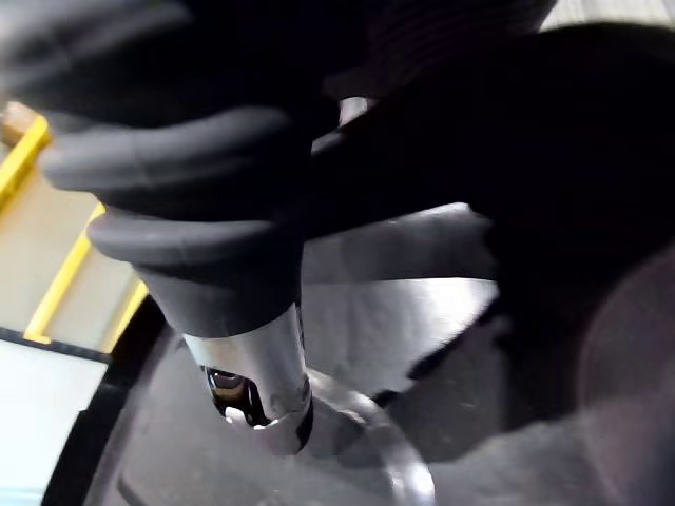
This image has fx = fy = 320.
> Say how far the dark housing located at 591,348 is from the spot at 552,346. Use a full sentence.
The actual distance between the dark housing located at 591,348 and the spot at 552,346 is close to 0.7cm.
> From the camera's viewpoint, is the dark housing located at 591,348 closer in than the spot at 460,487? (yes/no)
yes
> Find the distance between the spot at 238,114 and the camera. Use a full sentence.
The camera is separated from the spot at 238,114 by 4.6cm.
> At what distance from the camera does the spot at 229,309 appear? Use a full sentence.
The camera's distance to the spot at 229,309 comes out to 5.6cm.
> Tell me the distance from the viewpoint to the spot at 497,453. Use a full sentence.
The range from the camera to the spot at 497,453 is 9.8cm.
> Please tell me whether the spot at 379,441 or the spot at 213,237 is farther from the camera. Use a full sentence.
Of the spot at 379,441 and the spot at 213,237, the camera is farther from the spot at 379,441.
